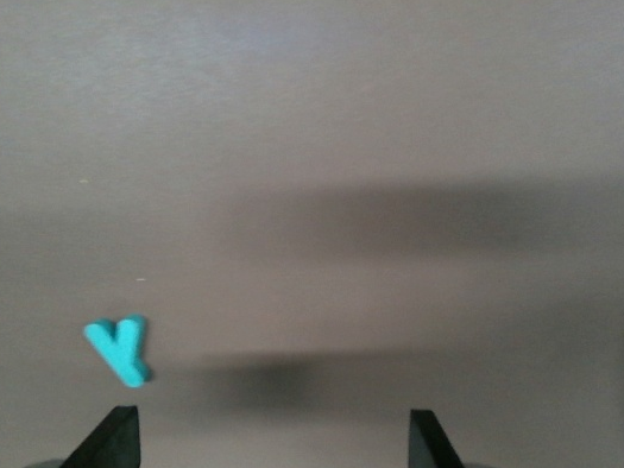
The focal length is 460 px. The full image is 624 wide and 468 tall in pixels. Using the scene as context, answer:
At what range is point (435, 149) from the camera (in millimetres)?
183

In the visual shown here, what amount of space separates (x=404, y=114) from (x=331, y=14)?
4.6cm

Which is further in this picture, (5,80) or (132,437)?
(5,80)

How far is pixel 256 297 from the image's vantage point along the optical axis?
19.9 centimetres

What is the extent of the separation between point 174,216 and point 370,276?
86 mm

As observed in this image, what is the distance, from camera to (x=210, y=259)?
0.643 feet

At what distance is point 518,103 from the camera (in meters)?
0.179

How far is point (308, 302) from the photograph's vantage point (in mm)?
198

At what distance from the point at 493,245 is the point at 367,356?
2.84 inches

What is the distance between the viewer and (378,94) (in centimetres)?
18.0

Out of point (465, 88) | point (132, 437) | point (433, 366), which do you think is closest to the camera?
point (132, 437)

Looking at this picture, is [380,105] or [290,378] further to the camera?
[290,378]

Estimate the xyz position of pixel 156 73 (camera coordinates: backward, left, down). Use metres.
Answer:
(-0.181, 0.061, -0.063)

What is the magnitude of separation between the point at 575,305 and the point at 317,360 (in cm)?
11.3

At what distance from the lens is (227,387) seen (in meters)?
0.208

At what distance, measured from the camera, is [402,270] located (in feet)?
0.636

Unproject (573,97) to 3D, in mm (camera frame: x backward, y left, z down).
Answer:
(-178, -100, -52)

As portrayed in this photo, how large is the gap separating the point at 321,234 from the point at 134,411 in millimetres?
96

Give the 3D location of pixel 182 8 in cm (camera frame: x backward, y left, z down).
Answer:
(-17.6, 4.9, -8.5)

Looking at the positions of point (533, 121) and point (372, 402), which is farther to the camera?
point (372, 402)

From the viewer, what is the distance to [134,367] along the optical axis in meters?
0.200

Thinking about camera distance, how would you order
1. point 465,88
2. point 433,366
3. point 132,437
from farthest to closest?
point 433,366
point 465,88
point 132,437

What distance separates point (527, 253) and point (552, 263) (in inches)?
0.45
